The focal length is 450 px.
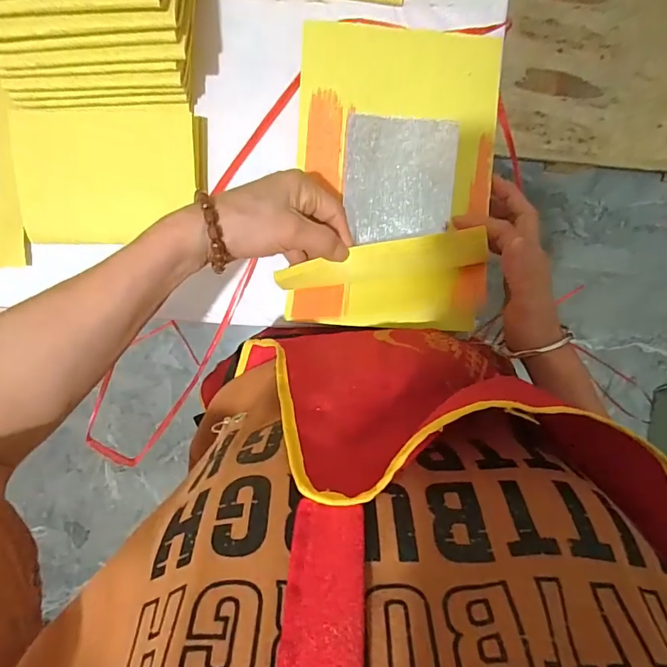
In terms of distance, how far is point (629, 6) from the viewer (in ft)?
3.639

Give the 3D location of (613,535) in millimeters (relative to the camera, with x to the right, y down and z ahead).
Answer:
(105, 76, 168)

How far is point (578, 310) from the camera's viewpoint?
1374 mm

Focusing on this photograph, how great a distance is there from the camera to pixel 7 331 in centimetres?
24.6

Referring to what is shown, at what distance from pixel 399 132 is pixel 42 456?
4.681 ft

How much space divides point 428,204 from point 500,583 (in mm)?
284

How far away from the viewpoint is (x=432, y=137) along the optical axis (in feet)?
1.179

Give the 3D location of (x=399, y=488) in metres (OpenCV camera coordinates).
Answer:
(0.027, 0.063, 0.182)

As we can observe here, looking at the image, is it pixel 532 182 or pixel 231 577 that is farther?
pixel 532 182

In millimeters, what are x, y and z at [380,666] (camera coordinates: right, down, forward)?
(14, 98, 133)

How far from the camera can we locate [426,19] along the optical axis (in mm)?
412

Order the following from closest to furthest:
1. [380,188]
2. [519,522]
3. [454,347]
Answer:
[519,522] → [454,347] → [380,188]

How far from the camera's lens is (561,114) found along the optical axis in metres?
1.176

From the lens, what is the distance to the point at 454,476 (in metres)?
0.188

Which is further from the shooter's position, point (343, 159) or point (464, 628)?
point (343, 159)

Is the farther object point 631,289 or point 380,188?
point 631,289

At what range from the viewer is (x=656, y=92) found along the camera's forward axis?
1.253 metres

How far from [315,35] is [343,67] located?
0.031 m

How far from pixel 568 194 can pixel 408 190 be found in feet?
3.843

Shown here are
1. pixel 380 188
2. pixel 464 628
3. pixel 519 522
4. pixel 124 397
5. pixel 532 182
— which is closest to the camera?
pixel 464 628

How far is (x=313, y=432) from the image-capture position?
0.679 feet

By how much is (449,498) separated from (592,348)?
1.380 metres

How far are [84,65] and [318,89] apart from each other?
0.638 ft
